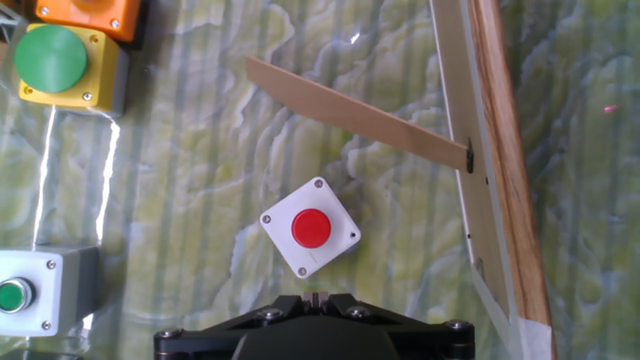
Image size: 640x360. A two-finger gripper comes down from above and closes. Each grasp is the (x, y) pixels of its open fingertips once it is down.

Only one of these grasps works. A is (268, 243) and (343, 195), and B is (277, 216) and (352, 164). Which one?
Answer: A

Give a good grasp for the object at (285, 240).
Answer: [[271, 251], [348, 199]]

